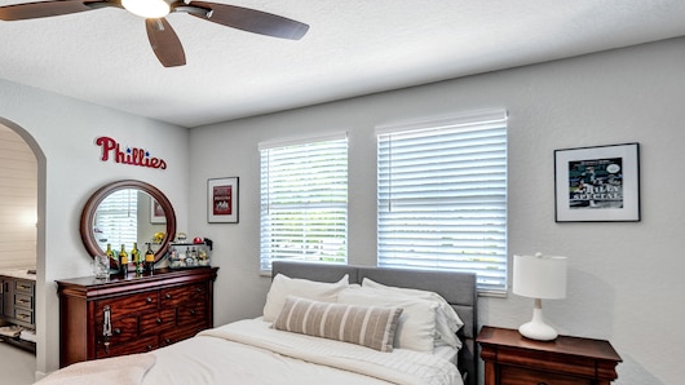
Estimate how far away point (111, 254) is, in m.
3.859
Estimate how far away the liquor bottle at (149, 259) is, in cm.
411.7
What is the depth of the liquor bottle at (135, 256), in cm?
401.6
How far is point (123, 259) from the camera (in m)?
3.821
